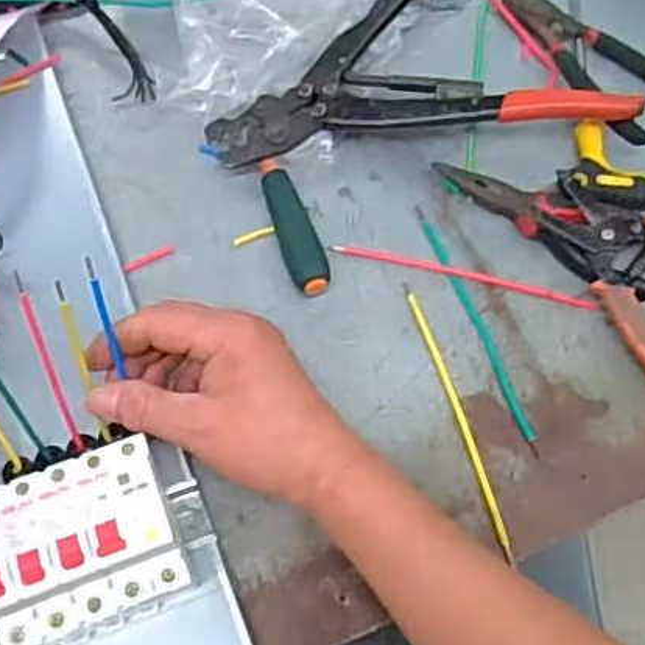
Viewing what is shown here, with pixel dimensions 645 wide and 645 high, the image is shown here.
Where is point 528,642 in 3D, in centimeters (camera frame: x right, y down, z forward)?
(9.0, 13.9, 38.7)

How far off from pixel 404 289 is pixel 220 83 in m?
0.183

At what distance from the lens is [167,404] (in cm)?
43.8

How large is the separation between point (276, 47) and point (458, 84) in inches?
4.76

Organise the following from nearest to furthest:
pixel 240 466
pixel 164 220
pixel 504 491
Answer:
pixel 240 466 < pixel 504 491 < pixel 164 220

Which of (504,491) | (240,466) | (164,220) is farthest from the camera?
(164,220)

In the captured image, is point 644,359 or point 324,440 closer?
point 324,440

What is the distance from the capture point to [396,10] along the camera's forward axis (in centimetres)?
59.4

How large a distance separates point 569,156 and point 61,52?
35.1 centimetres

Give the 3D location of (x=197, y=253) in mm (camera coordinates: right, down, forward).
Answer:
(-79, -44, 544)

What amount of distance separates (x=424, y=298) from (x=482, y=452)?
99mm

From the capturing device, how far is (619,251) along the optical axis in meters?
0.524

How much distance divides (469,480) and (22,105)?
380 mm

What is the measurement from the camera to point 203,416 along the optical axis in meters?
0.430

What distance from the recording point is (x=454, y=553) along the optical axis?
1.349ft

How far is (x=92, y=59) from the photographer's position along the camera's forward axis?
0.605 meters

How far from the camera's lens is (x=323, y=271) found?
51.7cm

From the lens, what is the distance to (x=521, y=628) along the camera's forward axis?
15.35 inches

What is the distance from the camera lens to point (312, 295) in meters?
0.526

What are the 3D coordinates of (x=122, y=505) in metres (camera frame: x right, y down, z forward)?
(-0.092, 0.083, 0.400)

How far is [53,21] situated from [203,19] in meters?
0.111

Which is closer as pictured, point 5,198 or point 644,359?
point 644,359

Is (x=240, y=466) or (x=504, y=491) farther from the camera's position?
(x=504, y=491)
